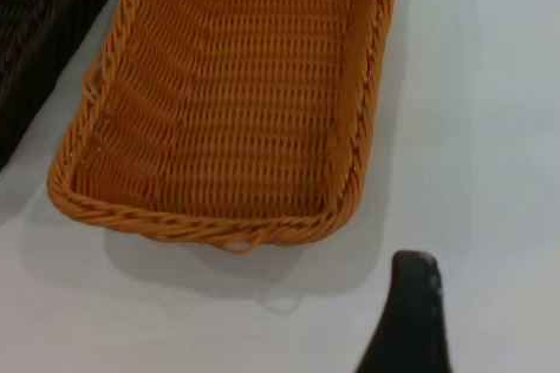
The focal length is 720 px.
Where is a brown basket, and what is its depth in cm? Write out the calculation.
Location: (221, 129)
Endpoints: (106, 40), (377, 83)
Apparent size = √((377 - 106)² + (83 - 40)²) = 274 px
Physical size ≈ 19.4 cm
Distance from the camera = focal length · physical size / apparent size = 720 · 19.4 / 274 = 51.0 cm
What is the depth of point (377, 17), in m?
0.493
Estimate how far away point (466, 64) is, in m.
0.565
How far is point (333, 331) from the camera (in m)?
0.465
